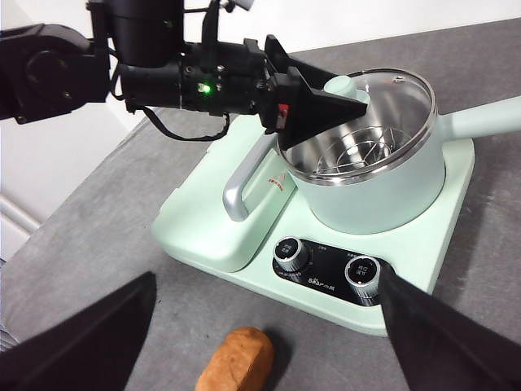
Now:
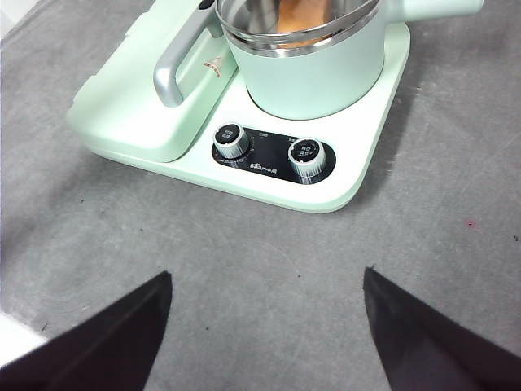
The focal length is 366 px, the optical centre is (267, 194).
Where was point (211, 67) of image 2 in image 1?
[275, 182]
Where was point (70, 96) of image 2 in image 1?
[159, 202]
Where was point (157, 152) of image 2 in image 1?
[223, 263]
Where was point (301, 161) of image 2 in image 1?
[358, 282]
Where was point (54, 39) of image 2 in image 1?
[152, 149]
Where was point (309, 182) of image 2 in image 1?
[369, 302]
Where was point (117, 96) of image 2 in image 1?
[194, 209]
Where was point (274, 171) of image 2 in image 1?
[332, 288]
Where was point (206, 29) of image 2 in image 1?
[271, 150]
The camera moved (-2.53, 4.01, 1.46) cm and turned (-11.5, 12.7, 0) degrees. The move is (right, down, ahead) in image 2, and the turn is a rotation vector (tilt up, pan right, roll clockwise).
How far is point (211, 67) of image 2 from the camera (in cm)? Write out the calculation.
Match in image 1: (275, 182)
Lens distortion: small
Corrected for the turn = (275, 182) rotated by (11.5, -12.7, 0) degrees = (192, 106)
Disparity in y = 106 - 67 = 39 px
Pixels from centre = 106 - 194 = -88 px
Depth = (focal length · move down - pixels from centre · move ahead) / disparity = (366 · 4.01 - (-88) · 1.46) / 39 = (1467.66 - (-128.48)) / 39 = 1596.14 / 39 = 40.9 cm
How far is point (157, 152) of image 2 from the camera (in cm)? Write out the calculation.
Match in image 1: (223, 263)
Lens distortion: small
Corrected for the turn = (223, 263) rotated by (11.5, -12.7, 0) degrees = (138, 190)
Disparity in y = 190 - 152 = 38 px
Pixels from centre = 190 - 194 = -4 px
Depth = (focal length · move down - pixels from centre · move ahead) / disparity = (366 · 4.01 - (-4) · 1.46) / 38 = (1467.66 - (-5.84)) / 38 = 1473.5 / 38 = 38.8 cm
